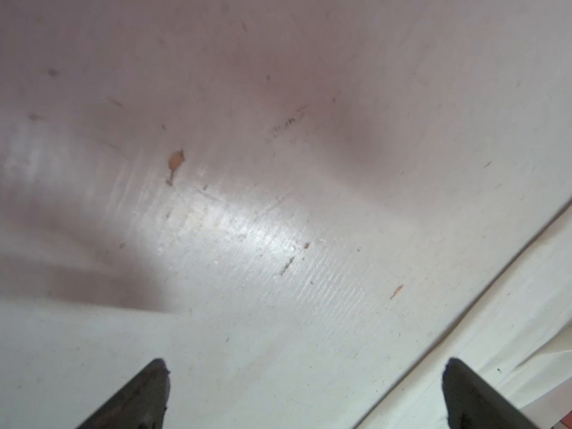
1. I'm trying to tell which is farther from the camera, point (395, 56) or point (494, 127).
point (494, 127)
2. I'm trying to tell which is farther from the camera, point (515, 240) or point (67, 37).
point (515, 240)
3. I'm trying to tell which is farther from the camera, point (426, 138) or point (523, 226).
point (523, 226)
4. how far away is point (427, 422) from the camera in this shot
approx. 0.258 m
